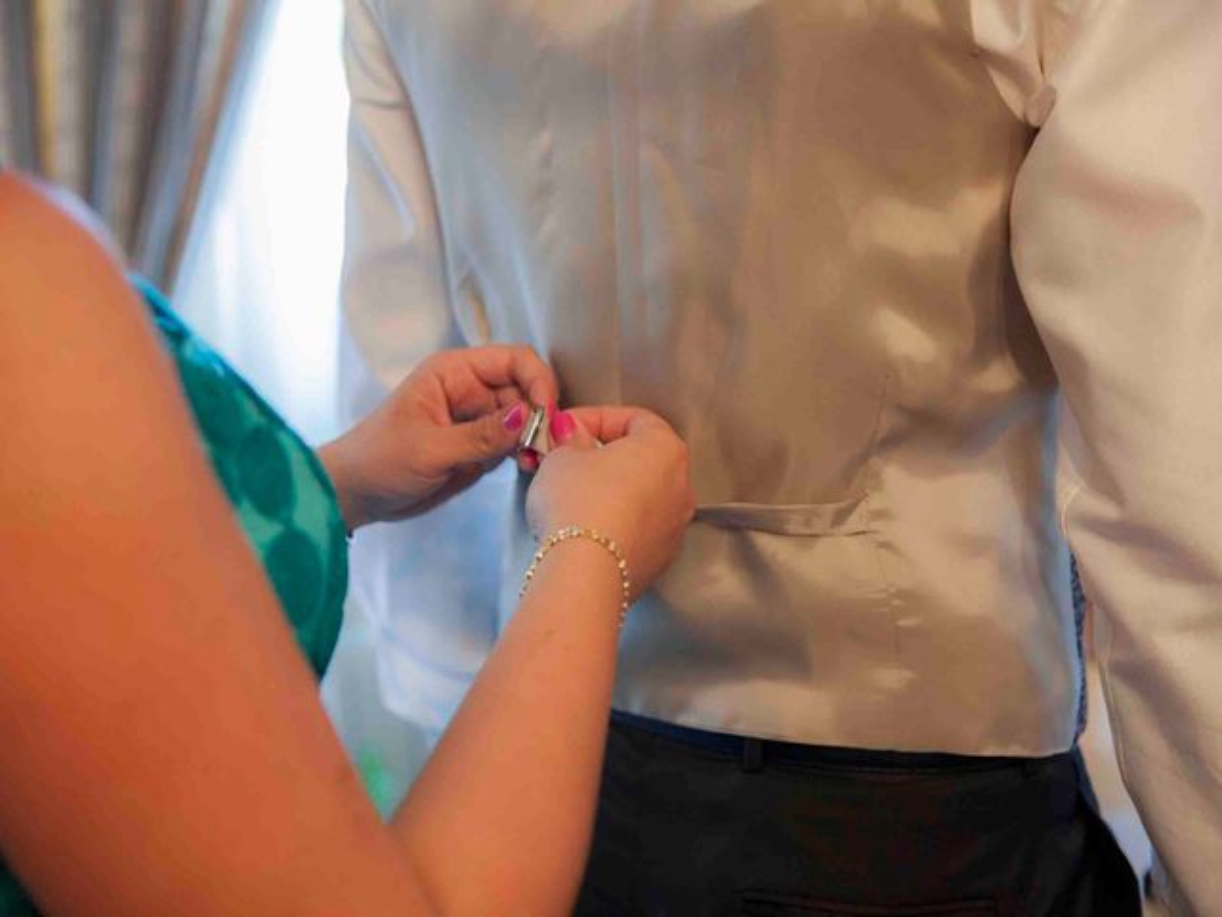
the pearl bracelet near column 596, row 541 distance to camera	1074 millimetres
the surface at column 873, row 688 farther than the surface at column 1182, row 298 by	179 millimetres
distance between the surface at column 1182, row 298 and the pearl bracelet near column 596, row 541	345 millimetres
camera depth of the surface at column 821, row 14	1029 millimetres
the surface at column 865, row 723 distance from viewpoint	1169 millimetres
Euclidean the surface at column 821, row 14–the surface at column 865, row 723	432 millimetres
